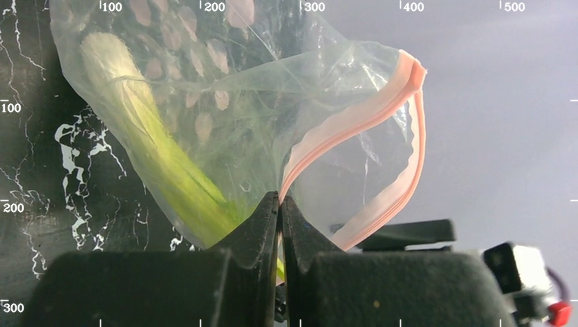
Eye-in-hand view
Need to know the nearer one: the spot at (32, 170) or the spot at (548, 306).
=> spot at (548, 306)
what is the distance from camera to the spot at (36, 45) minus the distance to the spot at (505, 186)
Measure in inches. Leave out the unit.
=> -12.3
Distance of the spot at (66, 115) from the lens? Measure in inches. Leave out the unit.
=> 11.9
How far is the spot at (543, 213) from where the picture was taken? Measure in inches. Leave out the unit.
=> 22.0
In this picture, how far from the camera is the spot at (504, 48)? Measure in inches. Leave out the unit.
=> 22.8
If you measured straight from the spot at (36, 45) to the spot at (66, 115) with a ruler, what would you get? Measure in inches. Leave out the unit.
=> 2.6
